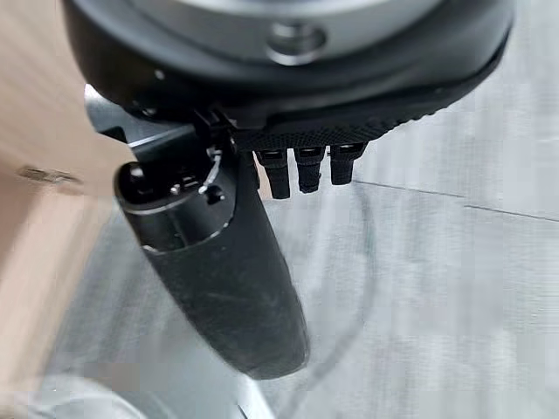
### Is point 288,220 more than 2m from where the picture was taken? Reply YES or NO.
NO.

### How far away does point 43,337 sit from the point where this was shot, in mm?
Looks like 536mm.

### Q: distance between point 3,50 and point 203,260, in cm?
It's about 31.3cm.

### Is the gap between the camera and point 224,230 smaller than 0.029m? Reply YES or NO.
NO.

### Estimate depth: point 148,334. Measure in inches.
The depth is 23.1in.

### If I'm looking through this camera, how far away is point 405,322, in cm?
Maybe 57.2cm.

